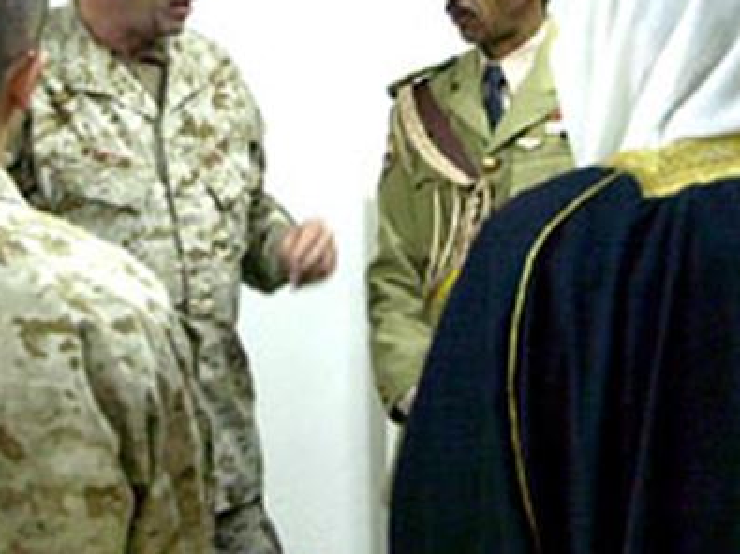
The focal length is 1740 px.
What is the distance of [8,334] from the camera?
5.38 feet

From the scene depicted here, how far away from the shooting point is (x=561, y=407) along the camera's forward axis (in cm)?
164

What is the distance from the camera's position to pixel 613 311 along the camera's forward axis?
161 cm

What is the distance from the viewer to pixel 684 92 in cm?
167

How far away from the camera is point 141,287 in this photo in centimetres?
176

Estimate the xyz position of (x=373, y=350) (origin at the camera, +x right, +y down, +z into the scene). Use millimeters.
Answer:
(6, 137, 3241)

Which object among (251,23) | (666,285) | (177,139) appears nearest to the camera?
(666,285)

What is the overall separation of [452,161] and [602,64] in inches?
58.5

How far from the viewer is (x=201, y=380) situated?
322cm

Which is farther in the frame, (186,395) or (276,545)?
(276,545)

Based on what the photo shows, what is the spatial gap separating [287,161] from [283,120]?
0.10 metres

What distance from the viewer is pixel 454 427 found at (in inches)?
65.4

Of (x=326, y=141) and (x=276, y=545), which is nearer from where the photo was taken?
(x=276, y=545)

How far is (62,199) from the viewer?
3.11m

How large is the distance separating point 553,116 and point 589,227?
4.84 feet

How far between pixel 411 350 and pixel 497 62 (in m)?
0.58

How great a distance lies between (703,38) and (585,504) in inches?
17.7

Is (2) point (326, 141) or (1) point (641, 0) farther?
(2) point (326, 141)

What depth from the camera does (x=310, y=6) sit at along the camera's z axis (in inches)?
163

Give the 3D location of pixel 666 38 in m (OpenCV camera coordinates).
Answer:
(0.28, -0.23, 1.68)

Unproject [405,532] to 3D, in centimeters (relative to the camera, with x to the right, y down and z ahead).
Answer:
(3, 25, 171)

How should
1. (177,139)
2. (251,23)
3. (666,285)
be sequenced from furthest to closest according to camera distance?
(251,23) → (177,139) → (666,285)

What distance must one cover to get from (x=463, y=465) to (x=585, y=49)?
0.44 metres
